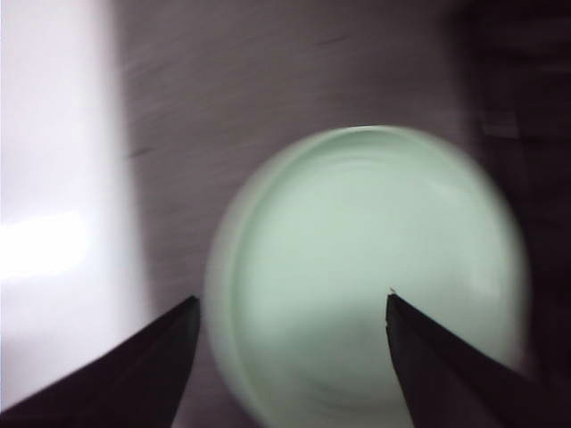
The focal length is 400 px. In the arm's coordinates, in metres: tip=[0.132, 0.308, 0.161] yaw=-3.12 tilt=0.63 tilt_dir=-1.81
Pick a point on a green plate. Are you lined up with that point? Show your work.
Green plate: at (361, 213)
Where the gripper would land if lowered vertically: (252, 307)
Offset right in the picture ≈ 0.071 m
Offset up in the picture ≈ 0.063 m
Picture right, in the arm's axes = (cos(yaw), sin(yaw)) = (cos(-3.12), sin(-3.12)) = (-1.000, -0.022)
Picture up, in the arm's axes = (-sin(yaw), cos(yaw)) = (0.022, -1.000)
Move = offset right × picture right + offset up × picture up = 0.071 × (-1.000, -0.022) + 0.063 × (0.022, -1.000) = (-0.070, -0.065) m
Target = tip + move = (0.132, 0.308) + (-0.070, -0.065) = (0.062, 0.243) m
Distance to move = √((-0.070)² + (-0.065)²) = 0.096 m
Lined up (within 0.02 m)? 0.096 ≥ 0.02, so no
